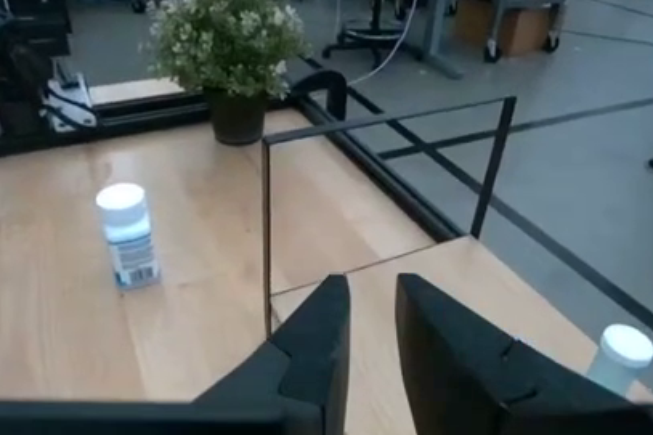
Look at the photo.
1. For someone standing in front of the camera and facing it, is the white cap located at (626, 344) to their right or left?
left
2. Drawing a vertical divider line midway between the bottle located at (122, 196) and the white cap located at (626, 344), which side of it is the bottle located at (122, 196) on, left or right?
left
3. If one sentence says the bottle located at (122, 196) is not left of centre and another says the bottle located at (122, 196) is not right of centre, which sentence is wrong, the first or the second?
the first
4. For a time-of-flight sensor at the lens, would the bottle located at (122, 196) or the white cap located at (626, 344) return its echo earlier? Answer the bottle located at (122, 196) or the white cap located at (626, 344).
the white cap
